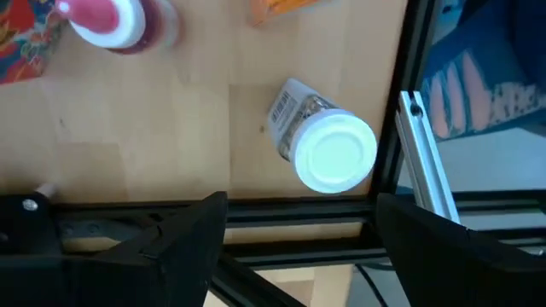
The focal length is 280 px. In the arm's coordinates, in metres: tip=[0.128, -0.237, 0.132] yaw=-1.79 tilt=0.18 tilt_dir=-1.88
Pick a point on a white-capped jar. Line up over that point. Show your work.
White-capped jar: pixel (322, 137)
Going straight down, the gripper lands at: (259, 120)
Gap right in the image ~ 0.020 m
Gap up in the image ~ 0.016 m (measured in the arm's xy plane; from this camera angle, the point appears below the landing spot)
Image right, in the arm's axes = (cos(yaw), sin(yaw)) = (cos(-1.79), sin(-1.79)) = (-0.217, -0.976)
Image up, in the arm's axes = (-sin(yaw), cos(yaw)) = (0.976, -0.217)
Move = gap right * image right + gap up * image up = 0.020 * (-0.217, -0.976) + 0.016 * (0.976, -0.217) = (0.011, -0.023) m
Target = tip + move = (0.128, -0.237) + (0.011, -0.023) = (0.139, -0.260) m
Length of the move = sqrt(0.011**2 + (-0.023)**2) = 0.025 m
Lined up to begin with (within 0.02 m)? 0.025 >= 0.02, so no
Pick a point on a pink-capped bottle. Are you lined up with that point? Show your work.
Pink-capped bottle: pixel (130, 26)
Going straight down, the gripper lands at: (259, 120)
Gap right in the image ~ -0.065 m
Gap up in the image ~ 0.067 m
Image right, in the arm's axes = (cos(yaw), sin(yaw)) = (cos(-1.79), sin(-1.79)) = (-0.217, -0.976)
Image up, in the arm's axes = (-sin(yaw), cos(yaw)) = (0.976, -0.217)
Move = gap right * image right + gap up * image up = -0.065 * (-0.217, -0.976) + 0.067 * (0.976, -0.217) = (0.079, 0.049) m
Target = tip + move = (0.128, -0.237) + (0.079, 0.049) = (0.207, -0.188) m
Length of the move = sqrt(0.079**2 + 0.049**2) = 0.093 m
Lined up (within 0.02 m)? 0.093 >= 0.02, so no
